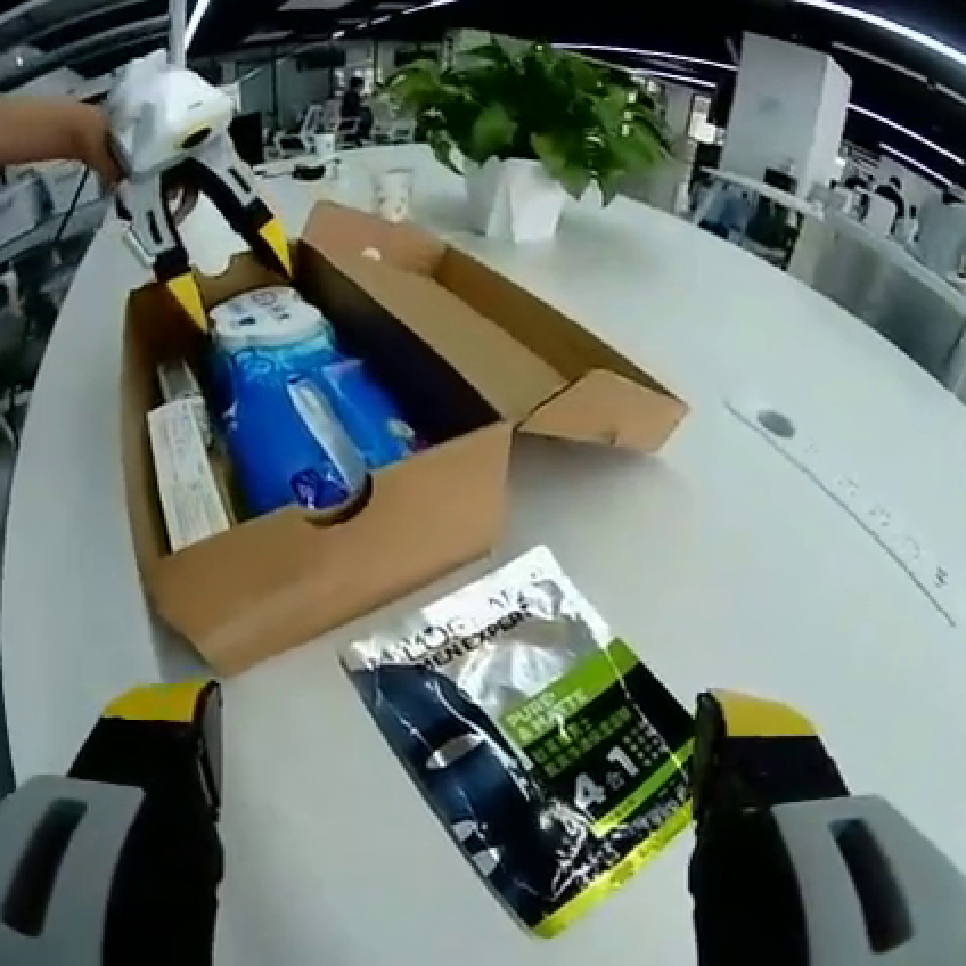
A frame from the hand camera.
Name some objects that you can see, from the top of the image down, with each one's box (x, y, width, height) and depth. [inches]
1. green potted plant: [387, 43, 283, 199]; 18.7 in
2. gray mesh chair: [267, 103, 57, 56]; 160.8 in
3. paper cup: [374, 169, 38, 54]; 25.4 in
4. open cardboard box: [121, 203, 565, 471]; 7.0 in
5. blue plastic pouch: [212, 287, 205, 228]; 9.0 in
6. small white box: [146, 399, 84, 155]; 7.2 in
7. silver face mask packet: [342, 547, 351, 389]; 7.1 in

